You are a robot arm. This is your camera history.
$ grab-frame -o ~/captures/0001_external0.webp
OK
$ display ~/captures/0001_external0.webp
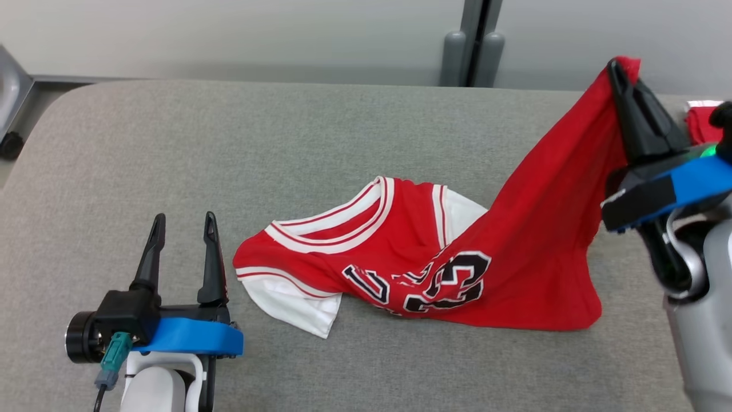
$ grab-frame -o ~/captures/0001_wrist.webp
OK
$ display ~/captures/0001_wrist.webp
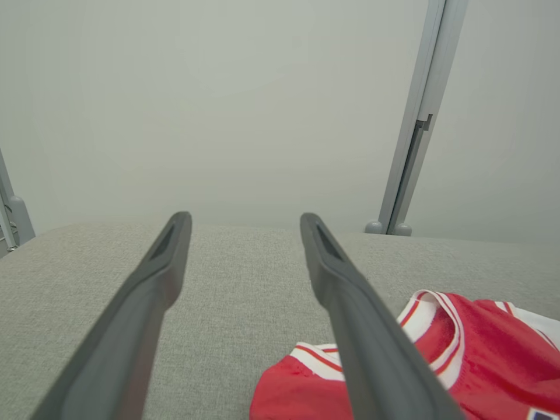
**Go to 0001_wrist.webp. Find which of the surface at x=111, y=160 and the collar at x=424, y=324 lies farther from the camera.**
The surface at x=111, y=160.

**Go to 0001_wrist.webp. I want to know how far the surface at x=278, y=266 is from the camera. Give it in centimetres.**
33 centimetres.

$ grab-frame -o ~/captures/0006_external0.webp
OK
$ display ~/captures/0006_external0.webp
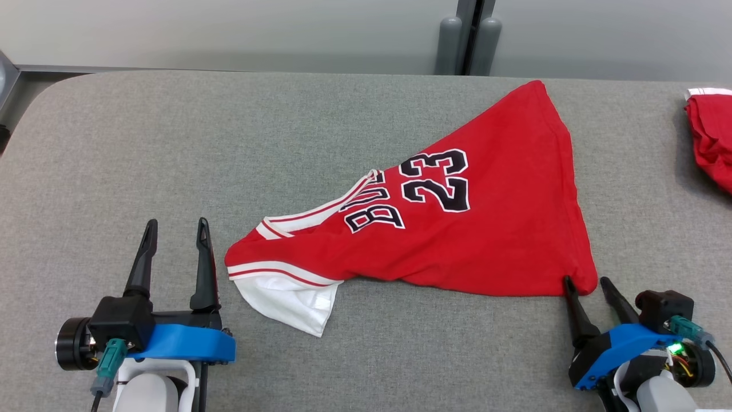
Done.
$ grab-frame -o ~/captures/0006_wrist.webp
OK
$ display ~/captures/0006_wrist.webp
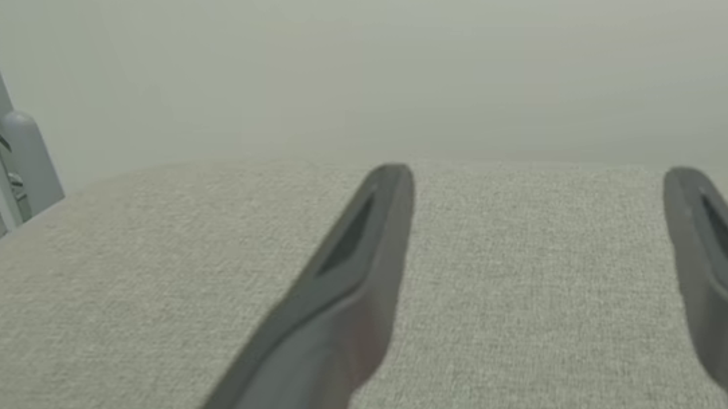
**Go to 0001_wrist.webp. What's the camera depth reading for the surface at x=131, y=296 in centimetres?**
7 centimetres.

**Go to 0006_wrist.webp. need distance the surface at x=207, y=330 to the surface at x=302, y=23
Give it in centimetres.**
47 centimetres.

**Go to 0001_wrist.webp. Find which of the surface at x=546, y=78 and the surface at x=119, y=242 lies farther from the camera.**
The surface at x=546, y=78.

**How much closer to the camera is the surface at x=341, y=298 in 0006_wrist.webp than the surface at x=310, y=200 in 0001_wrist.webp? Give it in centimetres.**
61 centimetres.

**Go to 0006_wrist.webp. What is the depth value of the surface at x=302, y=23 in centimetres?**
71 centimetres.

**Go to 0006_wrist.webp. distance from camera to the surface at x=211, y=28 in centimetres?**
75 centimetres.

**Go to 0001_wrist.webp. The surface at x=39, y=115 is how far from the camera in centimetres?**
60 centimetres.

